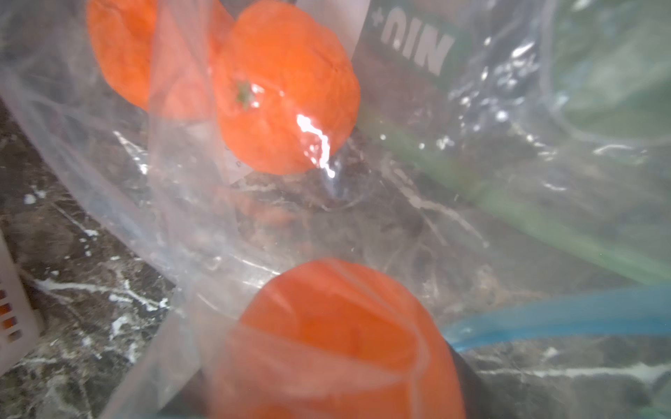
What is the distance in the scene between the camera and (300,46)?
0.305 feet

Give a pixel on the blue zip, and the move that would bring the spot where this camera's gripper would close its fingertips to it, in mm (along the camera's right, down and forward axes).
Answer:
(545, 320), offset (136, 17, 56)

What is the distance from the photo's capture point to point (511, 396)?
0.533 feet

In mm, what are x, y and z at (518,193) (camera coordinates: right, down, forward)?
(111, -8, 141)

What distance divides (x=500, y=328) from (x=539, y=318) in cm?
2.4

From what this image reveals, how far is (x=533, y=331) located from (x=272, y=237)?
0.183 m

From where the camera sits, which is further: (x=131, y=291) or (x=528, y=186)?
(x=131, y=291)

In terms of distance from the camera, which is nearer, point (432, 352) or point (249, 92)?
point (432, 352)

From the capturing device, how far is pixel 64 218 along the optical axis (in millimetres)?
184

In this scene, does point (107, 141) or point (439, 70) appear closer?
point (439, 70)

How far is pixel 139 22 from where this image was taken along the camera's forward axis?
0.354 ft

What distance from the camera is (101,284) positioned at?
0.622 ft

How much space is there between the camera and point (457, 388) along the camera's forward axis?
0.062 m

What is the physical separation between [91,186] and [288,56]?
0.189m

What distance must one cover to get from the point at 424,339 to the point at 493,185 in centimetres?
11.1

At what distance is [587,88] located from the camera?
127mm

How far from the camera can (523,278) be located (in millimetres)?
149

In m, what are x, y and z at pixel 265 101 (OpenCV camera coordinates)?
(-0.028, -0.040, 0.095)
